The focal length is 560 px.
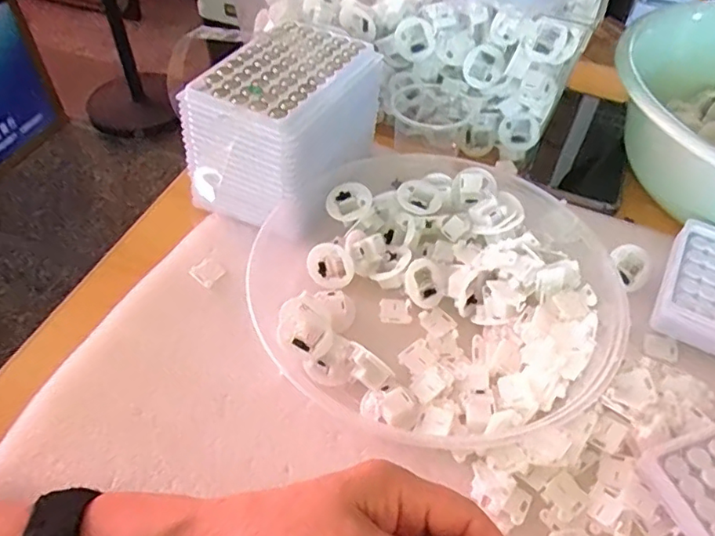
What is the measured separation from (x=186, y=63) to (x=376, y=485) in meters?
0.349

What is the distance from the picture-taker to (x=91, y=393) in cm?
32.6

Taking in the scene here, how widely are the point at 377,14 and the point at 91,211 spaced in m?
1.266

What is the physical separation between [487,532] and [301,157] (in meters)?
0.248

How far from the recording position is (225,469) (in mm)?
303

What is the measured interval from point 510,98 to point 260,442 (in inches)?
12.75

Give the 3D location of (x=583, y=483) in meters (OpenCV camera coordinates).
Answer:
(0.124, 0.118, 0.306)

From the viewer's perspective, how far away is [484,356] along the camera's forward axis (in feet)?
1.134

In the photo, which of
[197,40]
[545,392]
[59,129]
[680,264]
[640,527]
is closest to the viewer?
[640,527]

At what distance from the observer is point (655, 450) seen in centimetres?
30.2

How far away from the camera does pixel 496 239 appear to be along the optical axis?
0.382m

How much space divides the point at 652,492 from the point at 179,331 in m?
0.285

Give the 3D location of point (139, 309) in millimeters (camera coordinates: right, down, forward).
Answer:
(-138, 26, 356)

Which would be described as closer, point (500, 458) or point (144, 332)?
point (500, 458)

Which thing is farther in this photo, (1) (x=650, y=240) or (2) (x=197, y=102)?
(1) (x=650, y=240)

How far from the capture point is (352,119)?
0.421 metres

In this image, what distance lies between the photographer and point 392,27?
44.8 cm

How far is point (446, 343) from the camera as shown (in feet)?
1.177

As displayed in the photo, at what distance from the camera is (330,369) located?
1.091ft

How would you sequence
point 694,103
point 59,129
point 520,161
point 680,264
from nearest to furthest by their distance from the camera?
point 680,264 → point 520,161 → point 694,103 → point 59,129

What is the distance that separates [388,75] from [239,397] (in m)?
0.293

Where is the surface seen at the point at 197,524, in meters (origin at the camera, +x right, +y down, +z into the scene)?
(-0.069, 0.110, 0.240)

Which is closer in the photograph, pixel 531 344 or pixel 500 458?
pixel 500 458
